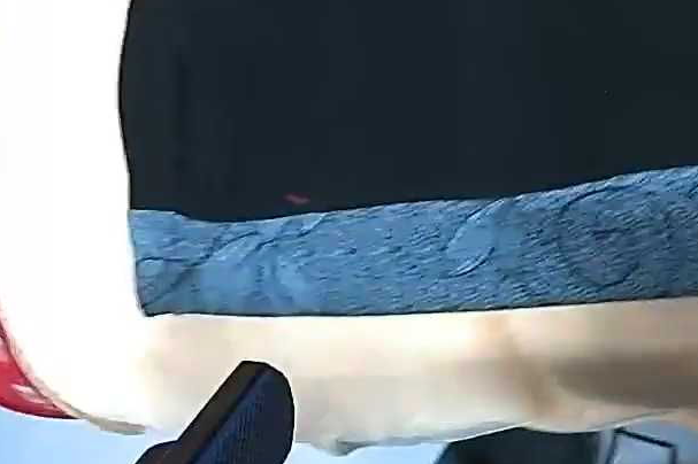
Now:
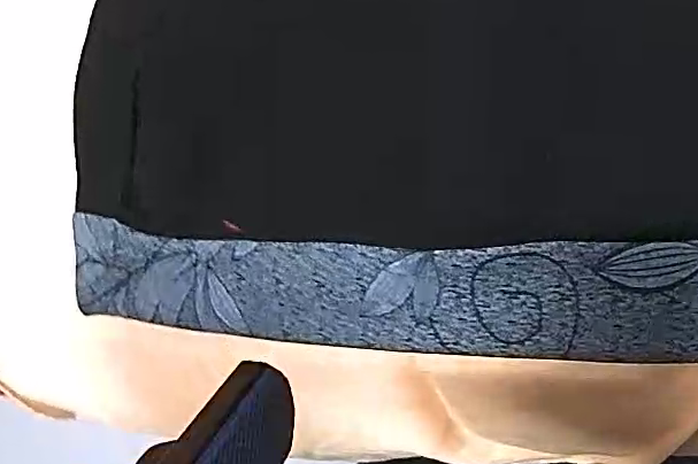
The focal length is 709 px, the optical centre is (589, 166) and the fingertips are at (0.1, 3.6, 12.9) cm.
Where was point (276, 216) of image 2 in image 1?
[341, 182]
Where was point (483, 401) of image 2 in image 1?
[576, 355]
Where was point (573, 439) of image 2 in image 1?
[673, 386]
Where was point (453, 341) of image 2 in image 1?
[543, 292]
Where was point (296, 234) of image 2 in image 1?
[366, 200]
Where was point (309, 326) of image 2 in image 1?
[388, 295]
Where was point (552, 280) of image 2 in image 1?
[643, 214]
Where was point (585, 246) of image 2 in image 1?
[675, 173]
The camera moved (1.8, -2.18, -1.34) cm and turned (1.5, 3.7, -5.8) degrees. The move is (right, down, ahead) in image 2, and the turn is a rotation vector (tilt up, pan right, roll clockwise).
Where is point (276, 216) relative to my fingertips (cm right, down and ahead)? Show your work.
In image 1: (341, 182)
Lens distortion: too large to triangulate
Estimated depth: about 33.9 cm
Right of the camera: about -16.1 cm
Down from the camera: about 2.6 cm
From the fingertips = (right, down, depth) - fingertips = (-16.1, 2.6, 33.9) - (0.1, 3.6, 12.9) = (-16.2, -1.0, 21.0) cm
Between the fingers? no
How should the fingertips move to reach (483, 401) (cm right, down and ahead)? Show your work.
In image 1: (576, 355)
Lens distortion: too large to triangulate
Estimated depth: about 36.4 cm
Right of the camera: about -5.7 cm
Down from the camera: about 12.7 cm
From the fingertips = (right, down, depth) - fingertips = (-5.7, 12.7, 36.4) - (0.1, 3.6, 12.9) = (-5.8, 9.1, 23.5) cm
Between the fingers? no
